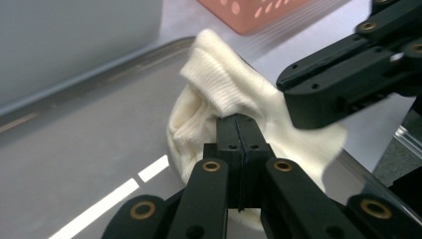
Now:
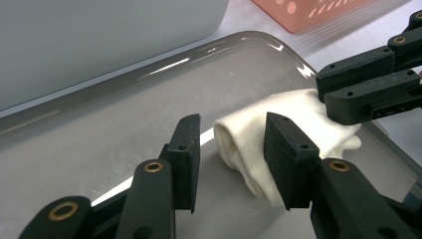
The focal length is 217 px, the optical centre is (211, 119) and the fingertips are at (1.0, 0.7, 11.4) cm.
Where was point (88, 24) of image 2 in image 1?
out of view
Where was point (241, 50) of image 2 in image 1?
[183, 57]
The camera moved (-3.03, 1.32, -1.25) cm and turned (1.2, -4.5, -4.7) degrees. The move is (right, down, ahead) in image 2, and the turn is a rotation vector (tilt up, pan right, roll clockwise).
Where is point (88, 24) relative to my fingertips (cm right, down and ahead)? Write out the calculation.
Match in image 1: out of view, so can't triangulate
Depth by eye ≈ 11.0 cm
Right of the camera = (x - centre x) · depth / focal length = (88 - 211) · 11.0 / 217 = -6.2 cm
Down from the camera = (y - centre y) · depth / focal length = (24 - 119) · 11.0 / 217 = -4.8 cm
From the fingertips = (right, down, depth) - fingertips = (-6.2, -4.8, 11.0) - (1.0, 0.7, 11.4) = (-7.2, -5.5, -0.4) cm
Between the fingers? no
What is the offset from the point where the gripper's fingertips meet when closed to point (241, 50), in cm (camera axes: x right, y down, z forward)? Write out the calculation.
Match in image 1: (183, 57)
Lens distortion: small
With the camera's turn undone = (183, 57) rotated by (-1.2, 4.5, 4.7) degrees = (205, 61)
Parallax in x = 205 - 241 = -36 px
Pixels from centre = 205 - 211 = -6 px
Depth = (focal length · move right - pixels from centre · move ahead) / parallax = (217 · (-3.03) - (-6) · (-1.25)) / (-36) = (-657.51 - 7.5) / (-36) = -665.01 / (-36) = 18.5 cm
Right of the camera = (x - centre x) · depth / focal length = (241 - 211) · 18.5 / 217 = 2.6 cm
Down from the camera = (y - centre y) · depth / focal length = (50 - 119) · 18.5 / 217 = -5.9 cm
From the fingertips = (right, down, depth) - fingertips = (2.6, -5.9, 18.5) - (1.0, 0.7, 11.4) = (1.6, -6.6, 7.1) cm
Between the fingers? no
